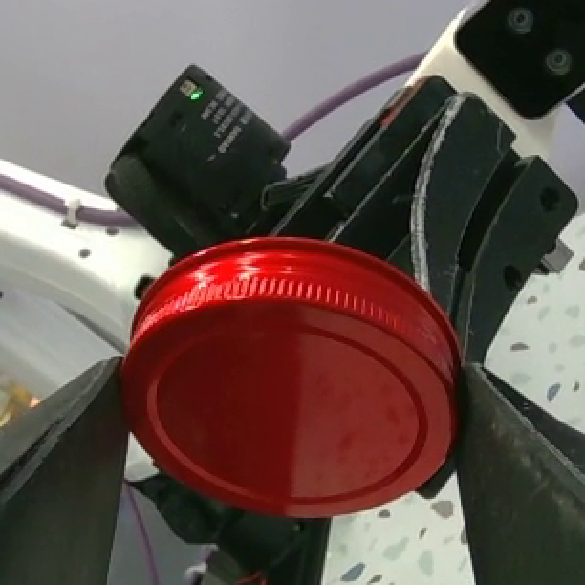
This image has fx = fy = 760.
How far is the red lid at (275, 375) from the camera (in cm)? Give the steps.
Physical size ≈ 5.7 cm
Edge pixels: (123, 367), (453, 386)
Size in pixels = √((453 − 123)² + (386 − 367)²) = 331 px
Distance = focal length × physical size / size in pixels = 760 × 5.7 / 331 = 13.1 cm
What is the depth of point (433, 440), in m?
0.134
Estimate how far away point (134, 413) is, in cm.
13.9
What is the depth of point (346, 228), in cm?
21.7
